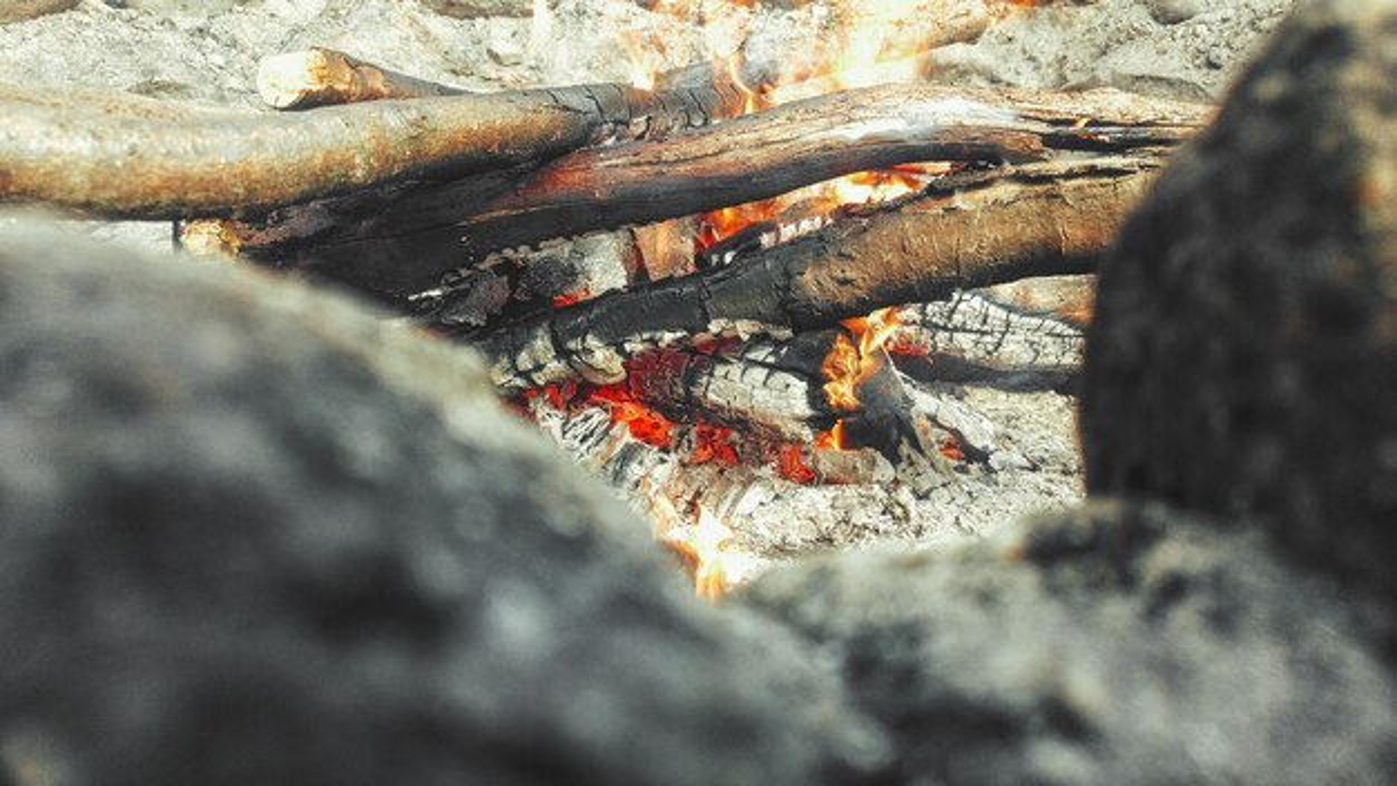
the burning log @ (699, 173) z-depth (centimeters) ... 60.4
